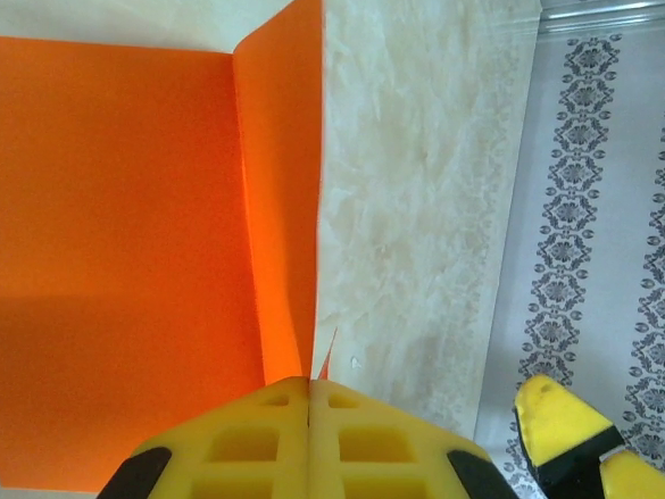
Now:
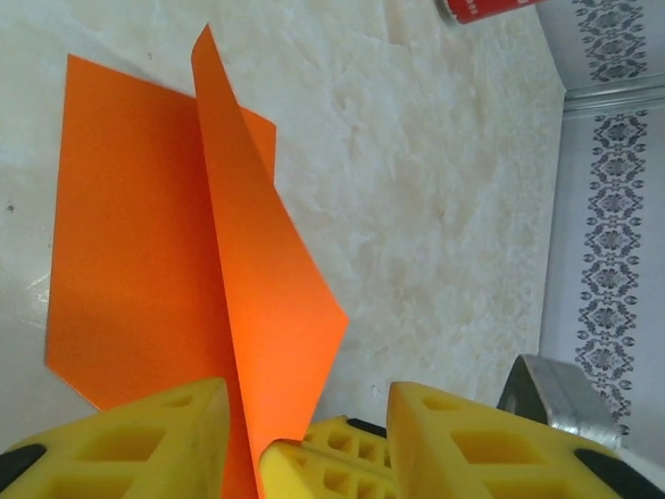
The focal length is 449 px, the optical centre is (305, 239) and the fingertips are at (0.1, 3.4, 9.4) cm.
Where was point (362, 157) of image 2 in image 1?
[344, 91]
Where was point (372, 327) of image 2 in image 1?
[352, 295]
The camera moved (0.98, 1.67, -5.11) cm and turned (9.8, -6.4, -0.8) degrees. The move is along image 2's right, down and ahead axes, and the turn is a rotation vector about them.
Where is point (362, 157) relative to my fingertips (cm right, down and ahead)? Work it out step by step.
In image 1: (344, 91)
Lens distortion: small
Without the rotation = (344, 91) rotated by (-9.8, 6.4, 0.8) degrees = (394, 172)
Shift in x = 394 - 362 = 32 px
Pixels from centre = 394 - 305 = 89 px
Depth = (focal length · move right - pixels from centre · move ahead) / shift = (449 · 0.98 - 89 · (-5.11)) / 32 = (440.02 - (-454.79)) / 32 = 894.81 / 32 = 28.0 cm
Right of the camera = (x - centre x) · depth / focal length = (362 - 305) · 28.0 / 449 = 3.6 cm
Down from the camera = (y - centre y) · depth / focal length = (157 - 239) · 28.0 / 449 = -5.1 cm
Offset = (right, down, depth) - fingertips = (3.6, -5.1, 28.0) - (0.1, 3.4, 9.4) = (3.5, -8.5, 18.6) cm
Is that point where the fingertips would close? no
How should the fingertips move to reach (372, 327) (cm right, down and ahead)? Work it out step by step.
In image 1: (352, 295)
Lens distortion: small
Without the rotation = (352, 295) rotated by (-9.8, 6.4, 0.8) degrees = (405, 378)
Shift in y = 378 - 327 = 51 px
Pixels from centre = 378 - 239 = 139 px
Depth = (focal length · move down - pixels from centre · move ahead) / shift = (449 · 1.67 - 139 · (-5.11)) / 51 = (749.83 - (-710.29)) / 51 = 1460.12 / 51 = 28.6 cm
Right of the camera = (x - centre x) · depth / focal length = (372 - 305) · 28.6 / 449 = 4.3 cm
Down from the camera = (y - centre y) · depth / focal length = (327 - 239) · 28.6 / 449 = 5.6 cm
Offset = (right, down, depth) - fingertips = (4.3, 5.6, 28.6) - (0.1, 3.4, 9.4) = (4.2, 2.2, 19.2) cm
Is that point where the fingertips would close? no
